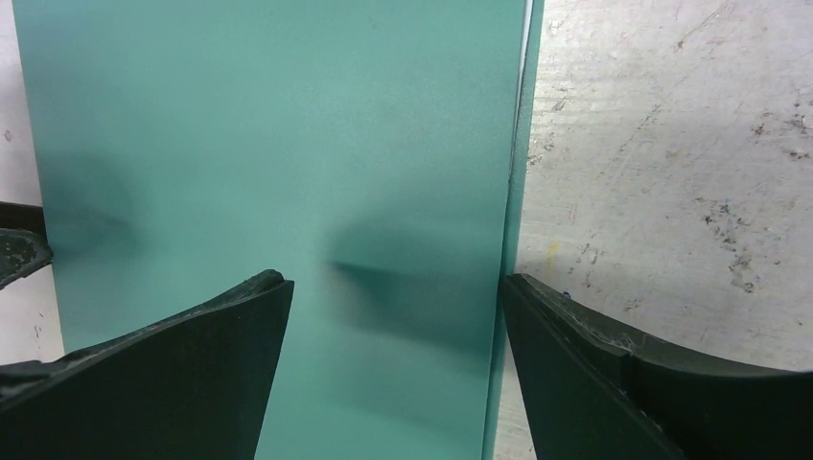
Is 0.05 meters more than the distance from the fingertips to the glossy sheet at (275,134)?
Options: No | Yes
No
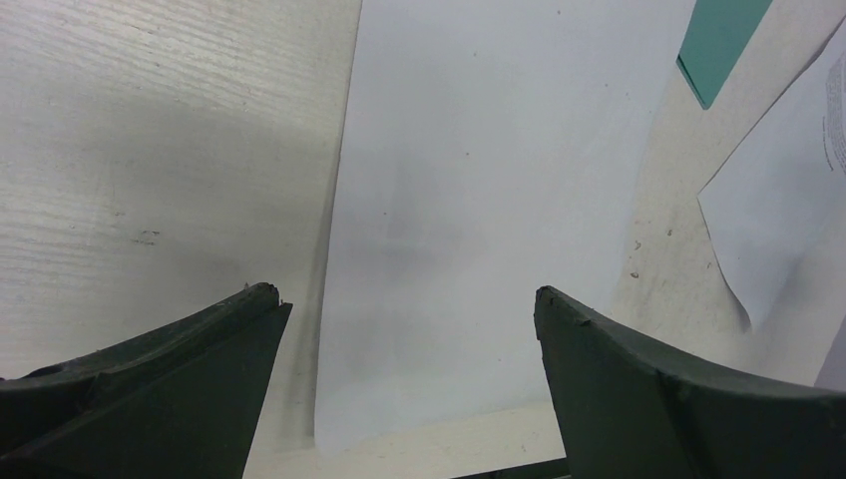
Is 0.1 meters more than the distance from the fingertips to the teal folder?
Options: No | Yes
No
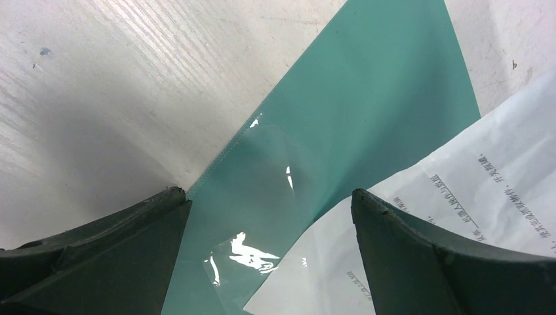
Is 0.06 meters more than the distance from the fingertips to the glossy sheet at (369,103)?
Options: No | Yes
No
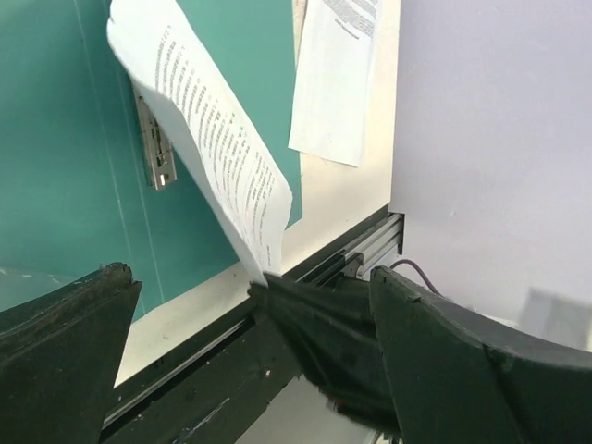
Is 0.08 meters more than the distance from the fingertips to the teal folder?
Options: Yes | No
No
